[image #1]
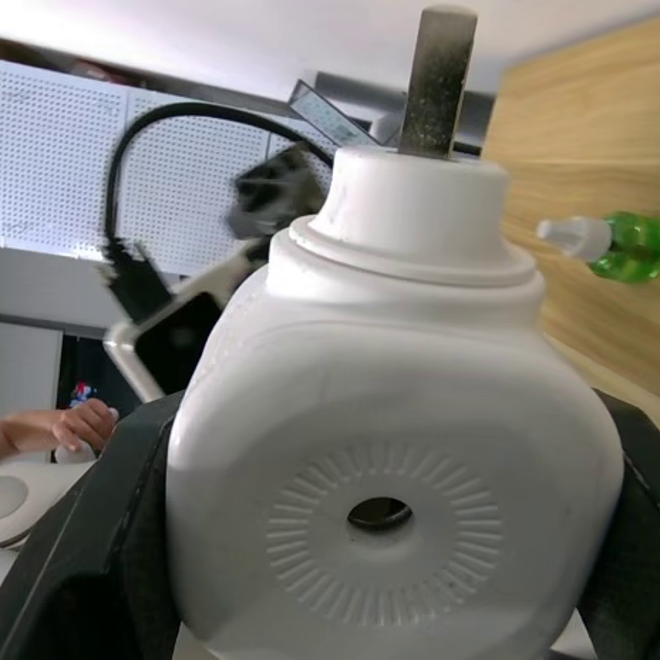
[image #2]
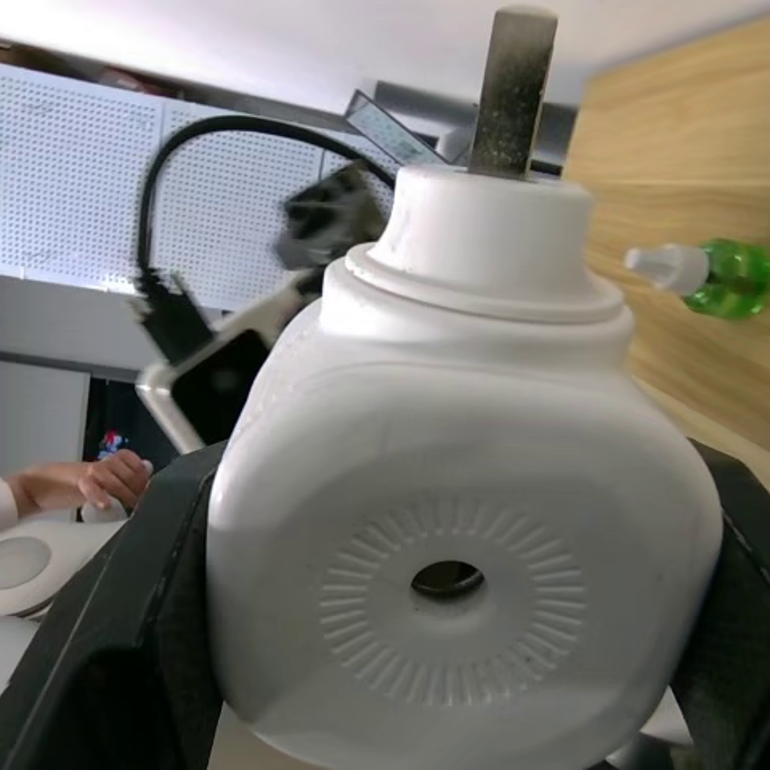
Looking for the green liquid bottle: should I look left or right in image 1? right
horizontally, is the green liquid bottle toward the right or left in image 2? right
